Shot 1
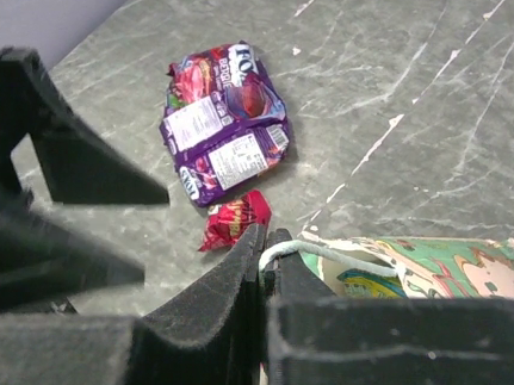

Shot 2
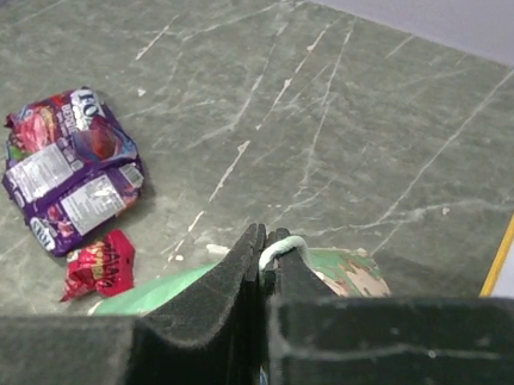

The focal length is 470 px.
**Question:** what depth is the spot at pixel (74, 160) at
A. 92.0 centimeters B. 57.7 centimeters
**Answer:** B

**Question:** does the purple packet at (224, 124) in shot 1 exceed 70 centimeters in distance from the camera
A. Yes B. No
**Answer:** B

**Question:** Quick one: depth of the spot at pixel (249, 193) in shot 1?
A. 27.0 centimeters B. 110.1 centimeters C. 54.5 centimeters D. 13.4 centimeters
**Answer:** C

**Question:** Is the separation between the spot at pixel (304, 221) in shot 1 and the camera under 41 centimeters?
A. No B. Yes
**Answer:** A

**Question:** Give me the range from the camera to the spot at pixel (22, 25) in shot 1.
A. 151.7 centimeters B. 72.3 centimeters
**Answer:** B

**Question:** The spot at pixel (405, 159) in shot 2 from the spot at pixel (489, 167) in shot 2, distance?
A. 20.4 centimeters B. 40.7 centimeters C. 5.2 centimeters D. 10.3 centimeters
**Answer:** D

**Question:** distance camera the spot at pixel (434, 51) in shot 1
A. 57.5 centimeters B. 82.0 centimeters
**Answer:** A

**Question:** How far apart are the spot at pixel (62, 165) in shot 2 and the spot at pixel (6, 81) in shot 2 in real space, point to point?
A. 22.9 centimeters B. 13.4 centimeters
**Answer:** A

